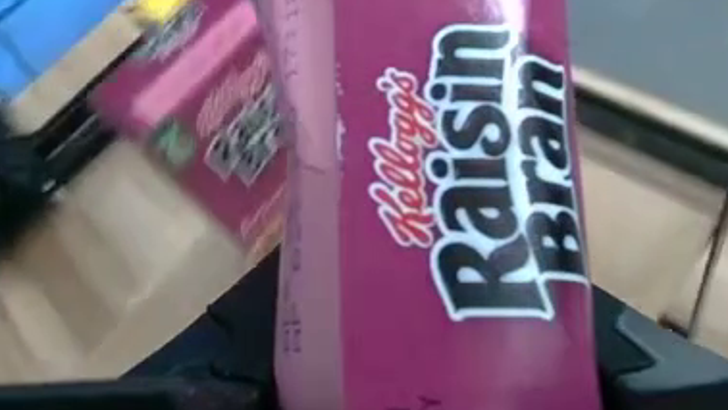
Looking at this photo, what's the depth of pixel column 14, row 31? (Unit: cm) 247.4
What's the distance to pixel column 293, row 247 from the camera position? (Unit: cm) 6.5
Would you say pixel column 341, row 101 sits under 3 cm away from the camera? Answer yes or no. no
